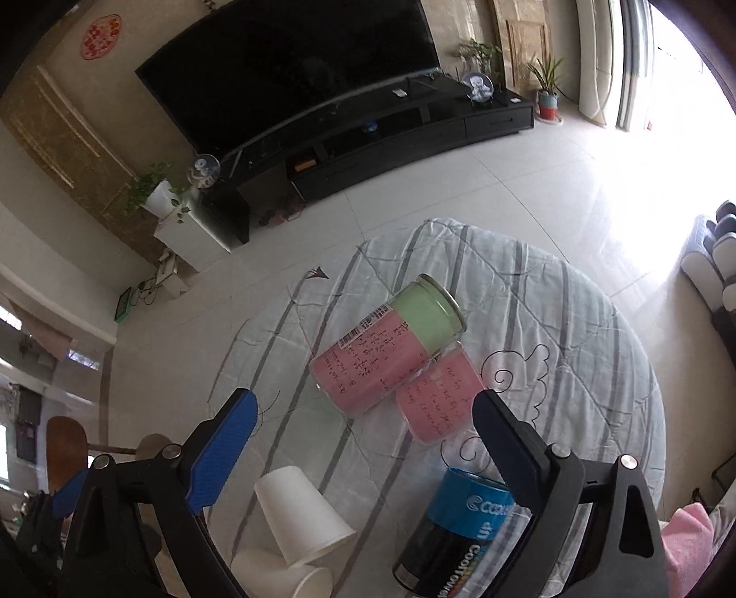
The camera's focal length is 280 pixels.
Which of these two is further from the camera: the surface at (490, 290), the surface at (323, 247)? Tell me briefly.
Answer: The surface at (323, 247) is more distant.
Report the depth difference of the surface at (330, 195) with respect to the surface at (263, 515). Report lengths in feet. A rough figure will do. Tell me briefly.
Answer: Looks like 4ft.
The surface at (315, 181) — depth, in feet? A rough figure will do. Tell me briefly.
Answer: Looks like 5ft.
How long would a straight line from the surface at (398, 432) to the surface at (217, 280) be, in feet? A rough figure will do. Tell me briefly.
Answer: Approximately 5ft.
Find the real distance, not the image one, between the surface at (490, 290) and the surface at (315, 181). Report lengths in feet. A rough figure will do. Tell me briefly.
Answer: Straight line: 5ft.
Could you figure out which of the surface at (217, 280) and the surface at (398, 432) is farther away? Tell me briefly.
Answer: The surface at (217, 280) is the more distant one.
